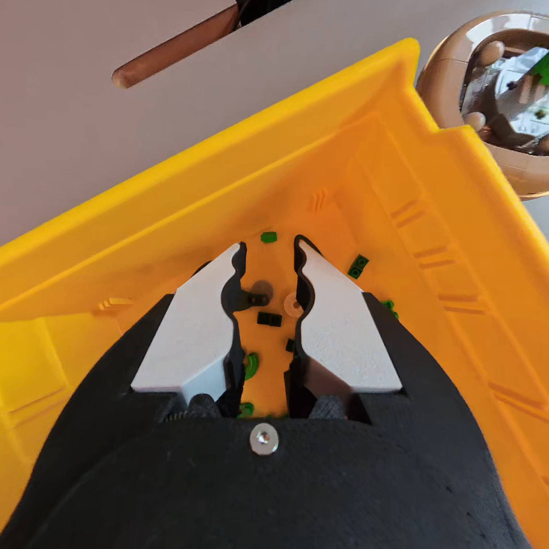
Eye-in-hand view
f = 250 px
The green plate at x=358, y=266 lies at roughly 17 cm from the camera.
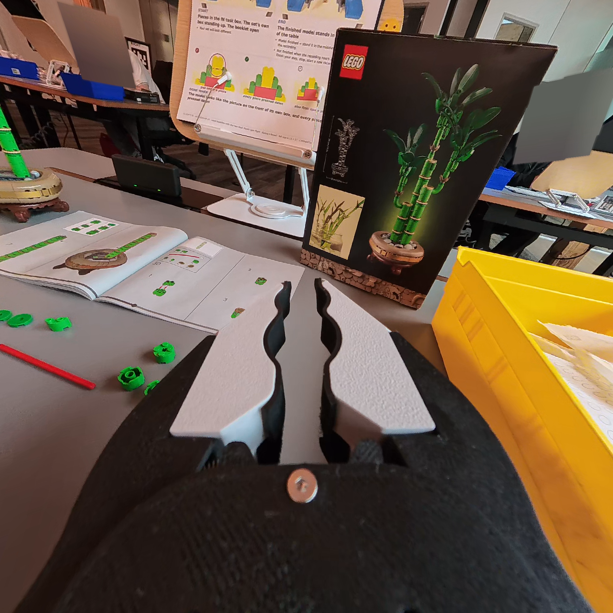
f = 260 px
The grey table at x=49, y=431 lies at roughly 17 cm from the camera.
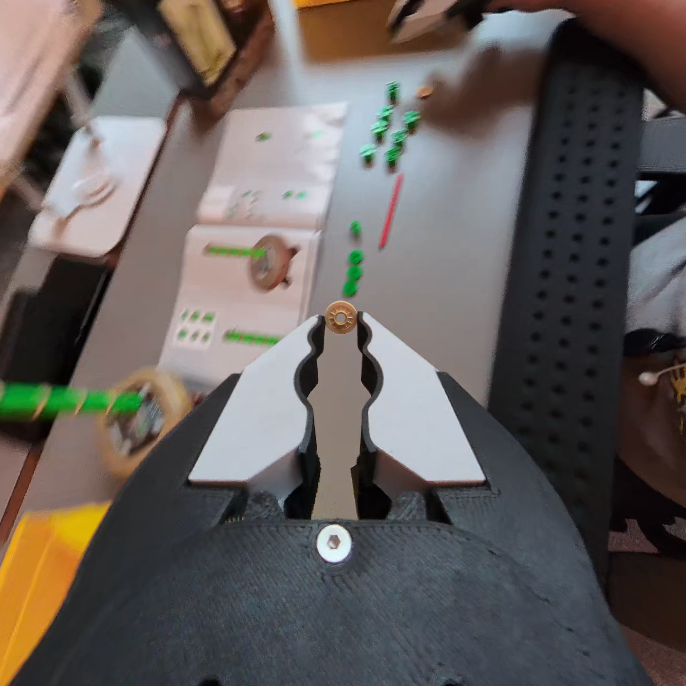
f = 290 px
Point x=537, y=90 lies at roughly 34 cm from the camera.
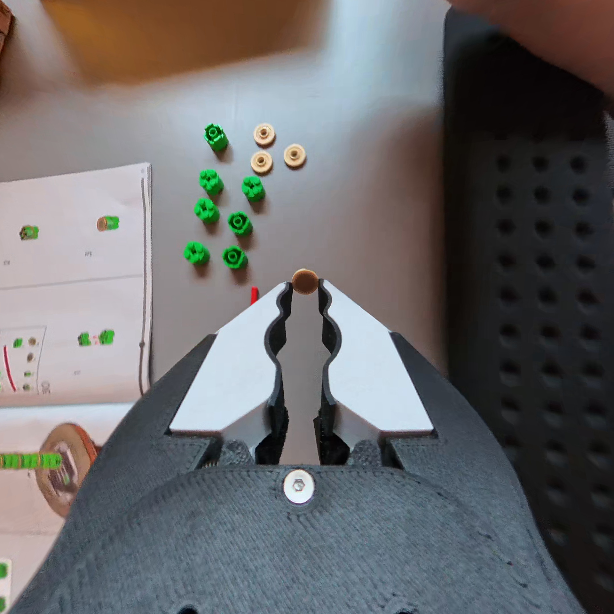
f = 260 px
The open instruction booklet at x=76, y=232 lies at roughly 22 cm from the camera.
